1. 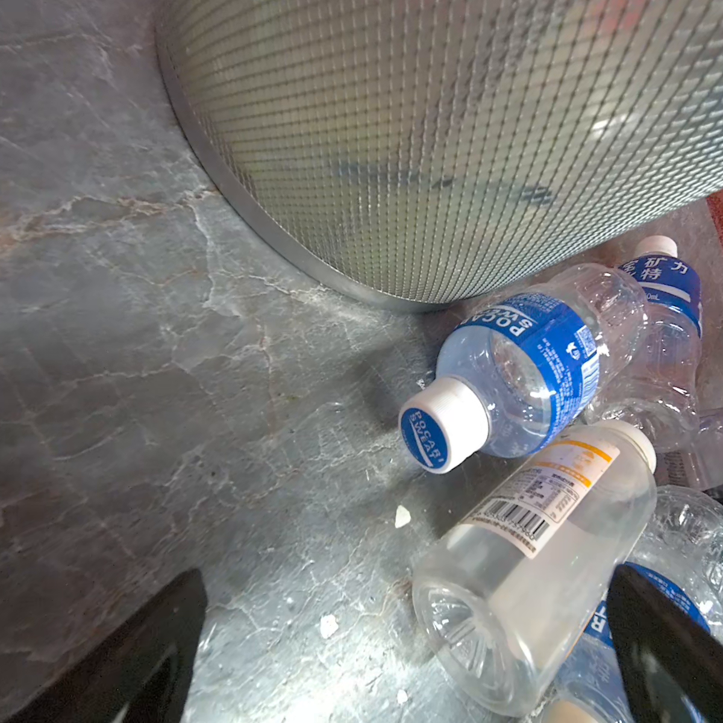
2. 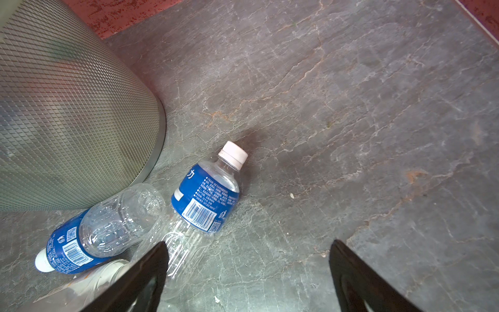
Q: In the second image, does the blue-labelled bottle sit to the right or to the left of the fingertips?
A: left
